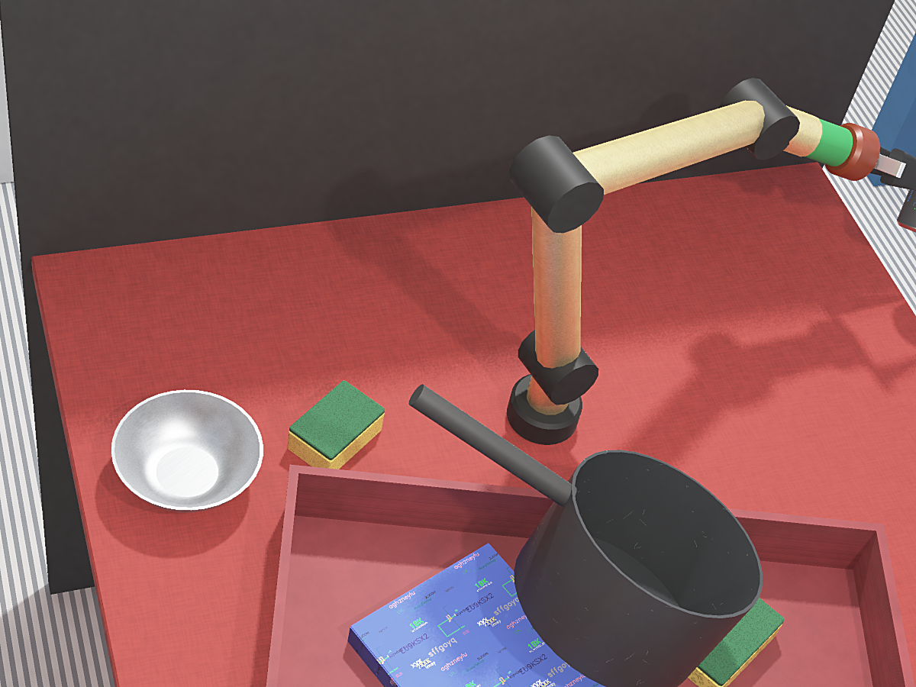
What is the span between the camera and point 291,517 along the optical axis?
59.83 inches

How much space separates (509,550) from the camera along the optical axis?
161.8 cm

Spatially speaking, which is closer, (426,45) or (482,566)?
(482,566)

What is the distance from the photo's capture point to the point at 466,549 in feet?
5.285

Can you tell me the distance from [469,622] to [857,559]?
0.423 metres

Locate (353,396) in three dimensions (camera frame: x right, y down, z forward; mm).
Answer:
(-110, 55, 1675)

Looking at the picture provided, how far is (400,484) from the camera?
156.5 cm

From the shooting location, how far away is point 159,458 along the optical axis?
1.628m

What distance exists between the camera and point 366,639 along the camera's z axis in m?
1.497

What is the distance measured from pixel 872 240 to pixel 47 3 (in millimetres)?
1936

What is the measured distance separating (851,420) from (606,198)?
41.4cm

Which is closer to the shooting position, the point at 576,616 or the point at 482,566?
the point at 576,616

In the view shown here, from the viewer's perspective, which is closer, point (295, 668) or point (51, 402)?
point (295, 668)

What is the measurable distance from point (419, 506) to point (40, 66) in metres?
0.577

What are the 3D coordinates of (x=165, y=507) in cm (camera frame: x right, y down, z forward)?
(-28.2, 15.9, 154.5)

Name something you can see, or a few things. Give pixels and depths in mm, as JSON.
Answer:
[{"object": "bowl", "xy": [187, 450], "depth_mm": 1639}, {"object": "pot", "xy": [641, 540], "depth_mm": 1576}]

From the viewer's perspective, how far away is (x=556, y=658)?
59.57 inches

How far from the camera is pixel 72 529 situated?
220.4 centimetres
